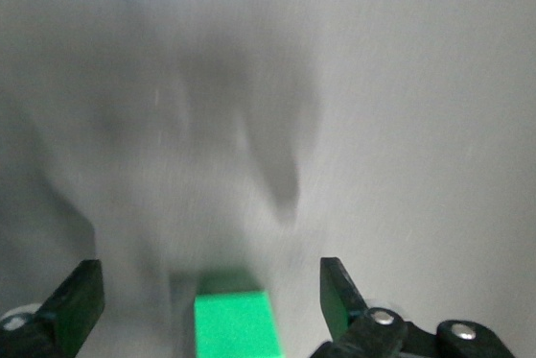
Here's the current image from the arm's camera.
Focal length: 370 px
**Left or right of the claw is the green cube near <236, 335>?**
right

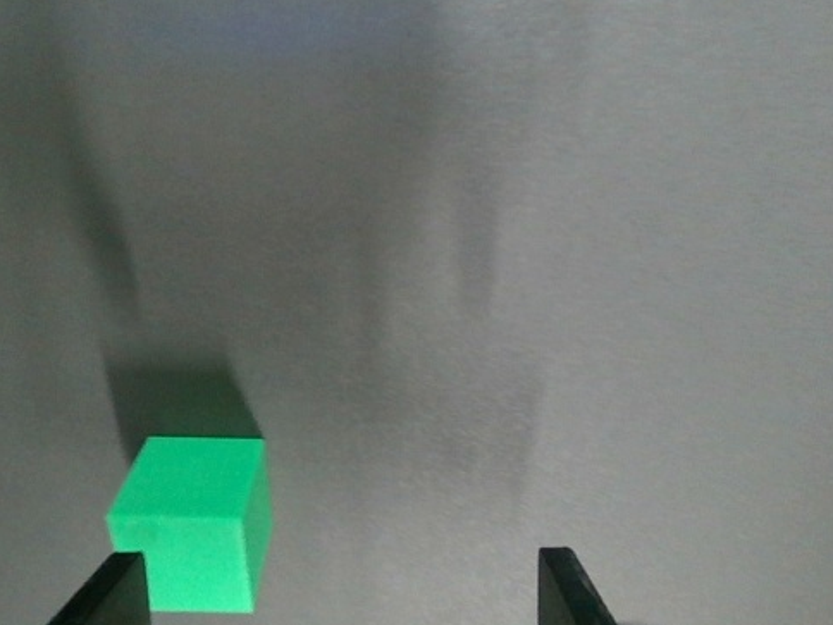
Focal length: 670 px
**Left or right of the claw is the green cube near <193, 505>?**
left

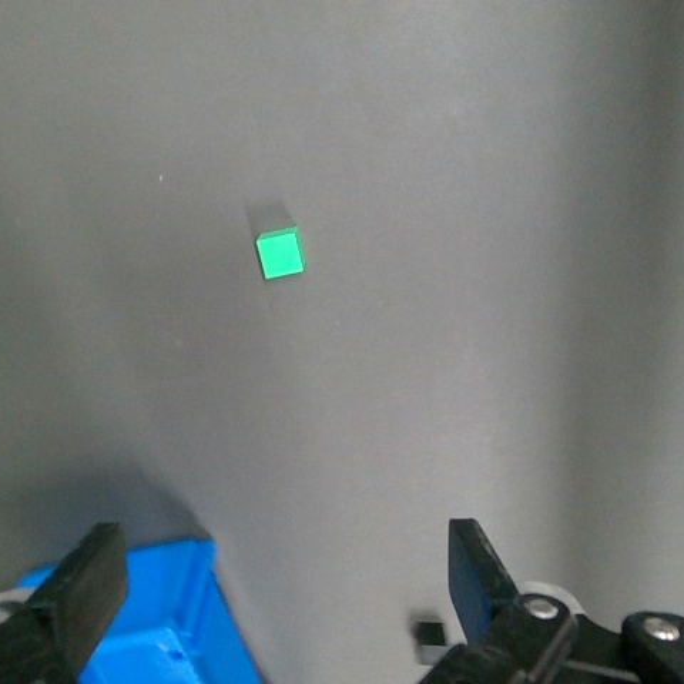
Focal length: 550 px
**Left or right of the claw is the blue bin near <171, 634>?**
left

